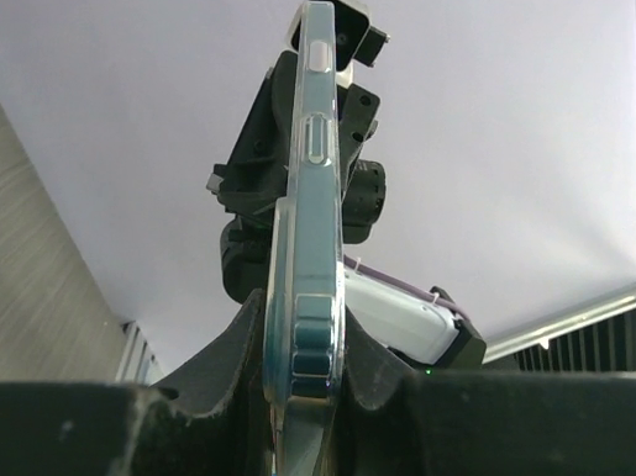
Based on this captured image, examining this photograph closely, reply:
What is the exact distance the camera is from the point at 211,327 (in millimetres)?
809

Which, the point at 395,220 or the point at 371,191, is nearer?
the point at 371,191

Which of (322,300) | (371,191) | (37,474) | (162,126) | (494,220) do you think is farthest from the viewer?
(494,220)

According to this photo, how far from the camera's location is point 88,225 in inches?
27.77

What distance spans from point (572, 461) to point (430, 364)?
0.47 m

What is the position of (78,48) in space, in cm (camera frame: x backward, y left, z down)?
(-62.6, 31.4, -24.9)

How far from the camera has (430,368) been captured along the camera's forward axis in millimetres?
482

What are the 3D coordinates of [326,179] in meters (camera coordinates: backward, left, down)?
(-0.105, -0.002, -0.013)

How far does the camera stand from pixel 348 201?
1.260 feet

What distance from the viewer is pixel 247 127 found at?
289 mm

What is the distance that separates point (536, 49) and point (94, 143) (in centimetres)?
65.5

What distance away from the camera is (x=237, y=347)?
9.8cm

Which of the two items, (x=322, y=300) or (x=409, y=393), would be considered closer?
(x=409, y=393)

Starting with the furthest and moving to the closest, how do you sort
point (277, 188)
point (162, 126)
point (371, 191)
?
point (162, 126)
point (371, 191)
point (277, 188)

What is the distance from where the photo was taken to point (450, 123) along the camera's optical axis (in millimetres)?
748

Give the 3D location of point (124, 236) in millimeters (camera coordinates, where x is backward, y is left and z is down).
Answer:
(-724, 292, -3)

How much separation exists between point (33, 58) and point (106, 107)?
105 mm

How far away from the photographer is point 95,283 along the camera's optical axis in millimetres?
694

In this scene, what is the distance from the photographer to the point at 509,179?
2.619 feet

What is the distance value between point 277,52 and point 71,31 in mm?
269

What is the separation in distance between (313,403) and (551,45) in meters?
0.79

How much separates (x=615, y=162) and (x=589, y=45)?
0.20 meters

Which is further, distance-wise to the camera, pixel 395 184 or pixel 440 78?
pixel 395 184
